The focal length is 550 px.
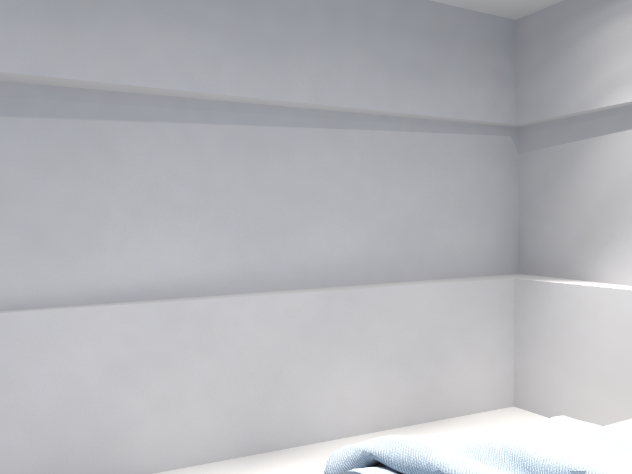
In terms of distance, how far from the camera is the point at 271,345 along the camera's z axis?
123 inches

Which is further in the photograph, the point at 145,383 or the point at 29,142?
the point at 145,383

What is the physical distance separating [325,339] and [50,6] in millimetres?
2232

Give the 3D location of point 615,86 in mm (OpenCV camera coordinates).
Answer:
(1810, -911, 3305)

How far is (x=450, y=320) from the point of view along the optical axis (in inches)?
142

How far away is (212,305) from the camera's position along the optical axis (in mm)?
2977

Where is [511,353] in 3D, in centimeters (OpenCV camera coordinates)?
(137, 82, 382)

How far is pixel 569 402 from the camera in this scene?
3.48 metres

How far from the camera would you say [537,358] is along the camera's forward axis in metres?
3.67

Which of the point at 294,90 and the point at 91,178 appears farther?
the point at 294,90

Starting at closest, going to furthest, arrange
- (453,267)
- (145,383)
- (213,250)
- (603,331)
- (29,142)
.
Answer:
(29,142) < (145,383) < (213,250) < (603,331) < (453,267)

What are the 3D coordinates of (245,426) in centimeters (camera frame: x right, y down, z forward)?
(-40, 106, 307)

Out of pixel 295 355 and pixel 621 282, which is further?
pixel 621 282

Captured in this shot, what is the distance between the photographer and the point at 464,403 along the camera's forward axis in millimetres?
3668

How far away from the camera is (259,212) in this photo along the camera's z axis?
3.20 meters

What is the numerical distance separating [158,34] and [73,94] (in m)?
0.52

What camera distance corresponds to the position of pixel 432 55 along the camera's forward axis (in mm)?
3601

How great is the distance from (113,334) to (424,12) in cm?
273

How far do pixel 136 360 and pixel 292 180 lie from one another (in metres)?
1.34

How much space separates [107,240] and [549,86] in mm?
2997

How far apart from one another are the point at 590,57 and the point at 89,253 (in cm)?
320

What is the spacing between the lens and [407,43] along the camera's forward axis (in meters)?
3.50

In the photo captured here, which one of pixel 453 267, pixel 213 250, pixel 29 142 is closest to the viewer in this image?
pixel 29 142
